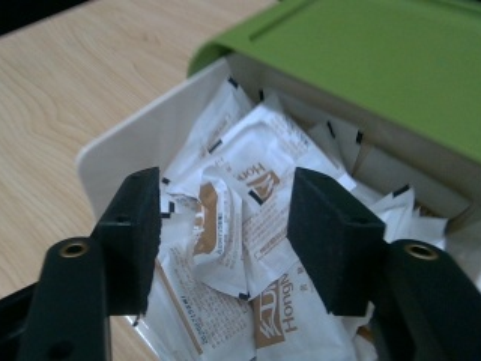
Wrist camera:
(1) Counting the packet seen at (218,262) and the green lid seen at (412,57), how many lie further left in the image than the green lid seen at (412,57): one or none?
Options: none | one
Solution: one
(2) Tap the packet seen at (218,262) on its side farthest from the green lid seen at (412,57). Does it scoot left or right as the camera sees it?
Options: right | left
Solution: right
